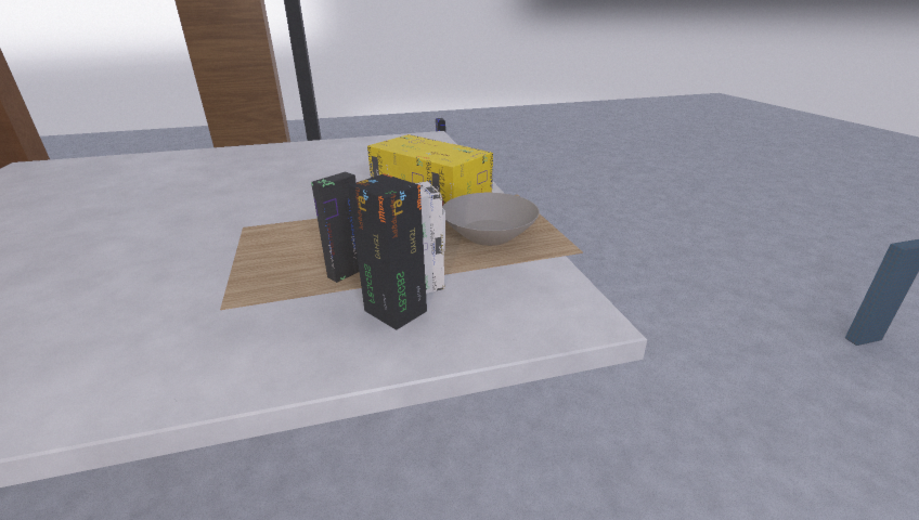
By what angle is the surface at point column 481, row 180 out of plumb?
about 0 degrees

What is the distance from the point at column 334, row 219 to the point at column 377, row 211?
about 12.4 centimetres

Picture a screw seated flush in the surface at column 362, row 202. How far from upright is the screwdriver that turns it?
about 90 degrees

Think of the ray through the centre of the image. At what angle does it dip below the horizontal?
about 29 degrees

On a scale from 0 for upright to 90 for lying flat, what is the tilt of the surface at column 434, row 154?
about 90 degrees

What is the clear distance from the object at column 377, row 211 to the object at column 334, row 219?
about 7.0 centimetres

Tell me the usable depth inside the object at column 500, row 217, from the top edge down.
about 3.2 centimetres

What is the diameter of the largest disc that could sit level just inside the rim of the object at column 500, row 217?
about 13.3 centimetres

